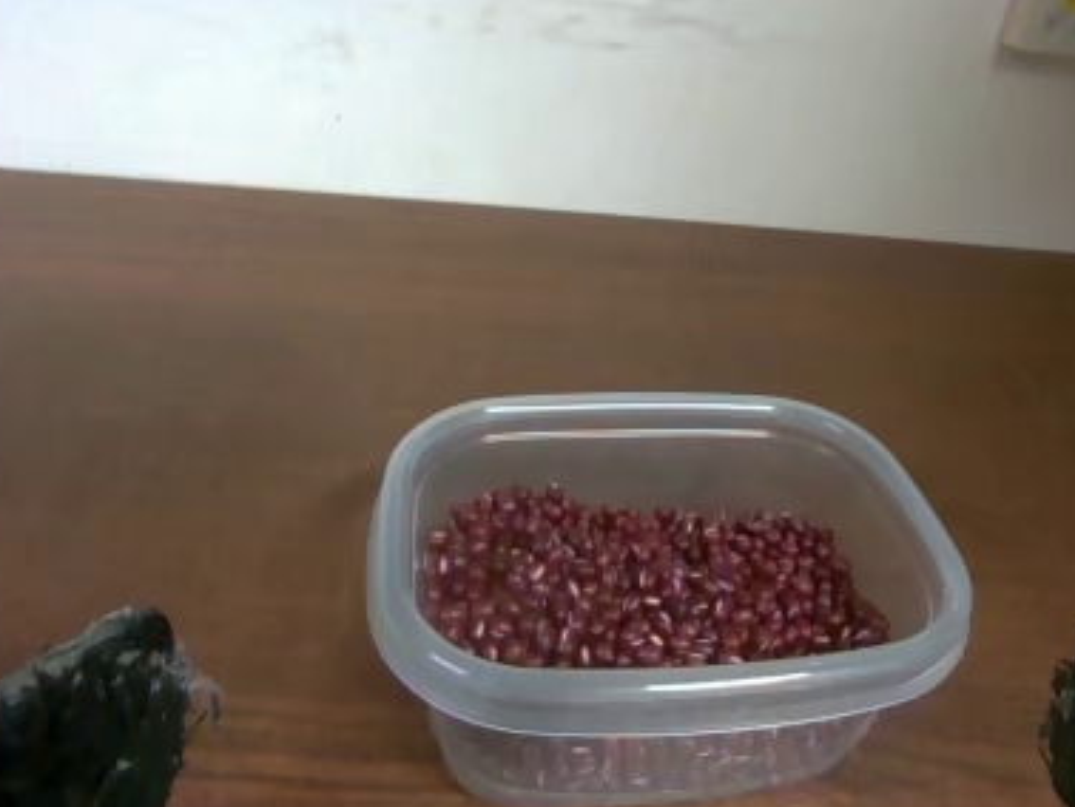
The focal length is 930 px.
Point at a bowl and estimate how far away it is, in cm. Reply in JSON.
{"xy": [604, 737], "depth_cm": 21.2}
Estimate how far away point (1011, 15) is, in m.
0.592
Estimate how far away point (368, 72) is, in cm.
56.7
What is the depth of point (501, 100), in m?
0.586
